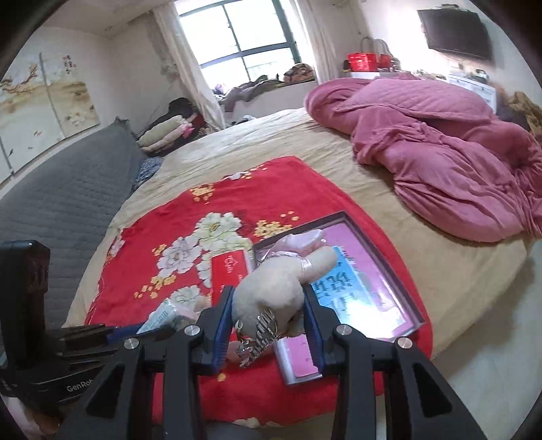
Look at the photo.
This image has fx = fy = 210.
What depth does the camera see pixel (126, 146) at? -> 136.7 centimeters or so.
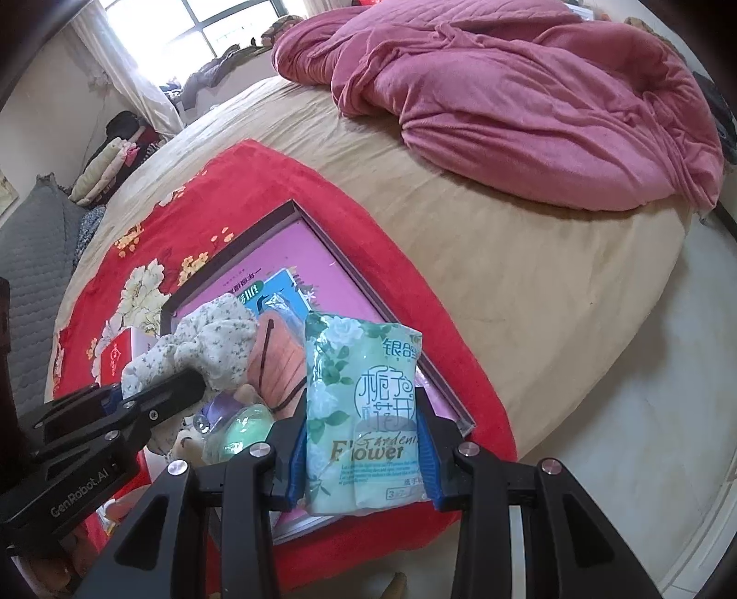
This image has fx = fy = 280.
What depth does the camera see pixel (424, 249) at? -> 26.3 centimeters or so.
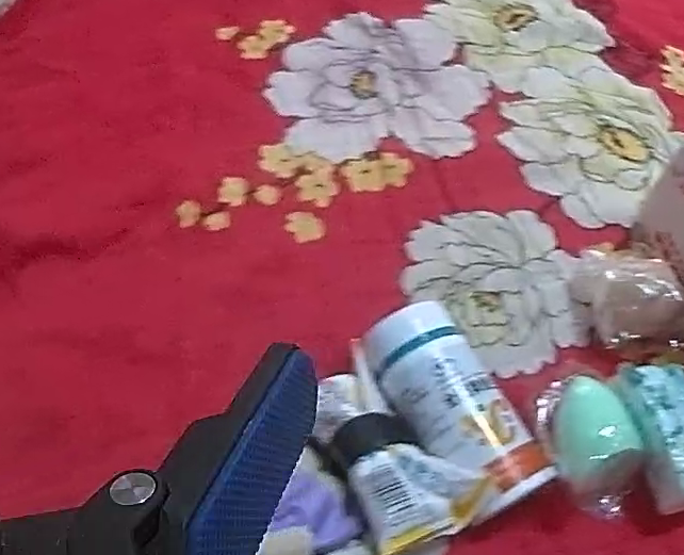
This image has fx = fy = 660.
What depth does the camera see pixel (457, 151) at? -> 42.5 centimeters or so.
